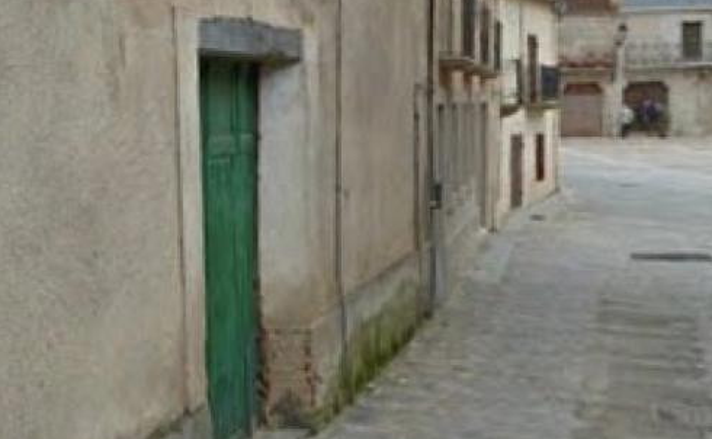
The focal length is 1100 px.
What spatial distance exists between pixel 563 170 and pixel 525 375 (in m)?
28.9

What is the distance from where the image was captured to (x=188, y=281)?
4.92 metres

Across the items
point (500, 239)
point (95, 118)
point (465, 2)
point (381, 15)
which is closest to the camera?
point (95, 118)

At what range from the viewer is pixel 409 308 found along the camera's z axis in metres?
10.3

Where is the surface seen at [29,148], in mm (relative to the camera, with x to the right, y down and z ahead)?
(-1057, -228, 3500)

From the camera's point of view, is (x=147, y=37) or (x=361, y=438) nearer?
(x=147, y=37)

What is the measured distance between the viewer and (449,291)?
13.1 m

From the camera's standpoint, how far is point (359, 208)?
8.36 metres

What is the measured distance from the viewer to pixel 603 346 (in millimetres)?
10426

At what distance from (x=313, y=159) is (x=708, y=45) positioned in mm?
52168

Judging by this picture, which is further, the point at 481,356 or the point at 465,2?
the point at 465,2

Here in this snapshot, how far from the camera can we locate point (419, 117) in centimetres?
1081

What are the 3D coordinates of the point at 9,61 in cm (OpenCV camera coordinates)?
(-108, -49, 336)

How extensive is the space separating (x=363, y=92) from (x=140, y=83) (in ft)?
13.8

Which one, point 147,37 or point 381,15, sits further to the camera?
point 381,15

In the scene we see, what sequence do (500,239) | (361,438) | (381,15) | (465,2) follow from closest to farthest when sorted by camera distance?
(361,438) < (381,15) < (465,2) < (500,239)

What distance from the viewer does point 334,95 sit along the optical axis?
24.7 ft

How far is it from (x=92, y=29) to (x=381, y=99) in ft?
17.5

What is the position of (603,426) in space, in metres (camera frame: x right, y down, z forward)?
(1.70, 1.42, 7.66)

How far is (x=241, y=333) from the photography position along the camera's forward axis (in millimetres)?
6515

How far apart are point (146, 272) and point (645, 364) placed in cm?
634

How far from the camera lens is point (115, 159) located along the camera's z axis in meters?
4.15

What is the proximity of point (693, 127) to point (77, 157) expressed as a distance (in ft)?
183
